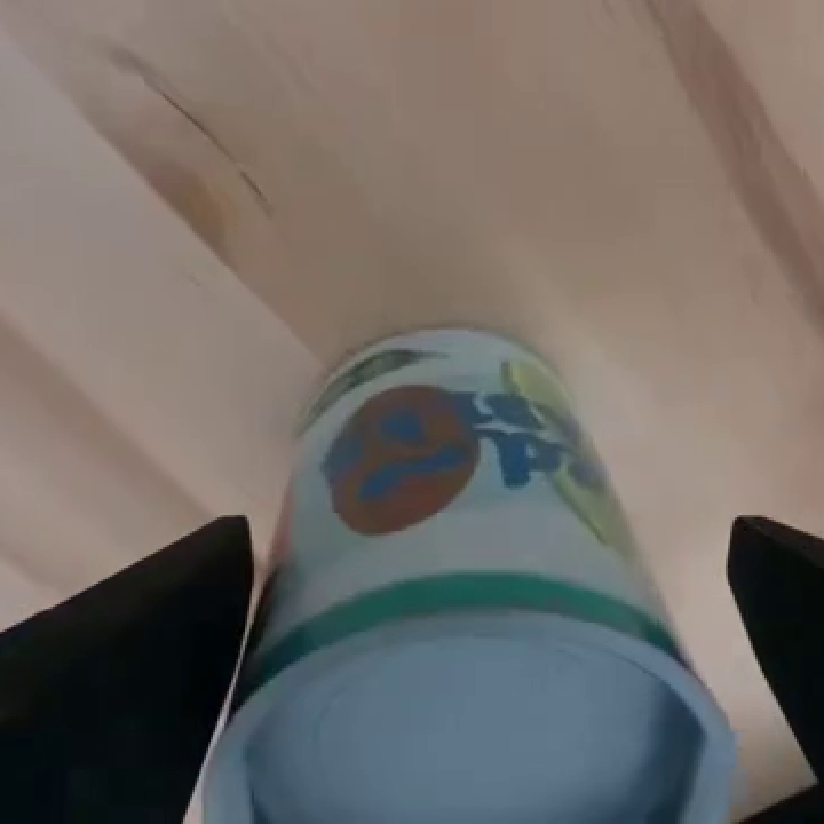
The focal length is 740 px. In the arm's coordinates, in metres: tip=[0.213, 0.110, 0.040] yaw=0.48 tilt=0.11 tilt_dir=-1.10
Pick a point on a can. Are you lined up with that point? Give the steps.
Can: at (449, 619)
Going straight down, the gripper lands at: (503, 541)
Gap right in the image ≈ -0.009 m
Gap up in the image ≈ 0.014 m (as if seen from straight overhead; perspective puts the point's pixel below the landing spot)
Image right, in the arm's axes = (cos(yaw), sin(yaw)) = (cos(0.48), sin(0.48)) = (0.887, 0.462)
Image up, in the arm's axes = (-sin(yaw), cos(yaw)) = (-0.462, 0.887)
Move = gap right · image right + gap up · image up = -0.009 · (0.887, 0.462) + 0.014 · (-0.462, 0.887) = (-0.014, 0.008) m
New position = tip + move = (0.213, 0.110) + (-0.014, 0.008) = (0.199, 0.118) m
Length of the move = √((-0.014)² + 0.008²) = 0.016 m
Lined up (within 0.02 m)? 0.016 < 0.02, so yes
